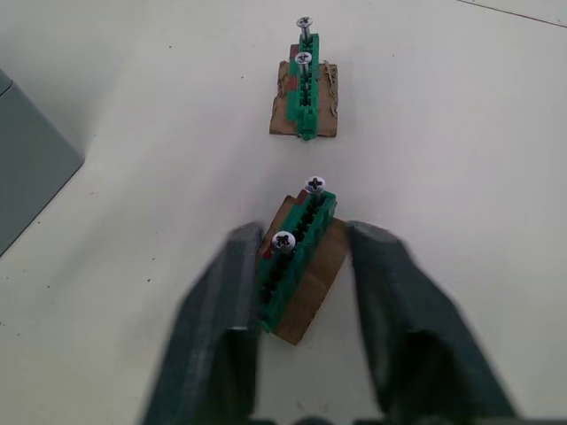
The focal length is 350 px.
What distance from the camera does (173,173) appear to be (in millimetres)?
143

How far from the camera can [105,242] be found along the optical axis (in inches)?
5.19

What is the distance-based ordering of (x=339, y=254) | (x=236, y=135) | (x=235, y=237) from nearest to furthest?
(x=235, y=237)
(x=339, y=254)
(x=236, y=135)

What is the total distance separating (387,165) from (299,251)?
0.056 m

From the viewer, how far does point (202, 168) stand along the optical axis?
0.468 ft

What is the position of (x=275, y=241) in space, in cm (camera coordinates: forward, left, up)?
(9.7, 0.2, -0.9)

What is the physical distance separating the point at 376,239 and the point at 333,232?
0.032 m

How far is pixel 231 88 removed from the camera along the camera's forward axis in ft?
0.527

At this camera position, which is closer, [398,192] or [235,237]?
[235,237]

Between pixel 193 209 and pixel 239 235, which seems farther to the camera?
pixel 193 209

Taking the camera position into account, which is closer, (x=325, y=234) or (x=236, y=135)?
(x=325, y=234)

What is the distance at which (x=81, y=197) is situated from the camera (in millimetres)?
141

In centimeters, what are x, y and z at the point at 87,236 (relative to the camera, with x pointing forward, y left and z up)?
(13.3, 7.6, -1.1)

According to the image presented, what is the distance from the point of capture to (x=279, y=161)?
14.1 centimetres

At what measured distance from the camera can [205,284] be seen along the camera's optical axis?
0.074 meters

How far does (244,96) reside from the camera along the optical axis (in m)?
0.158

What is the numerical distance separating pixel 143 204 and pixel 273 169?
5.4 cm

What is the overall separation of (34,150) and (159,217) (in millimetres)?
48

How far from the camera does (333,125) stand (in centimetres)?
14.2

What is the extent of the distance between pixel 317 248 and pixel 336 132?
2.05 inches

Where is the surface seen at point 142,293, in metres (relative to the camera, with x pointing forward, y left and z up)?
(0.122, 0.050, -0.030)

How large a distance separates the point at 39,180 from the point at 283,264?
0.317 feet

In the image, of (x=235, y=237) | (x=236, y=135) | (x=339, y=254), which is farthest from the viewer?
(x=236, y=135)
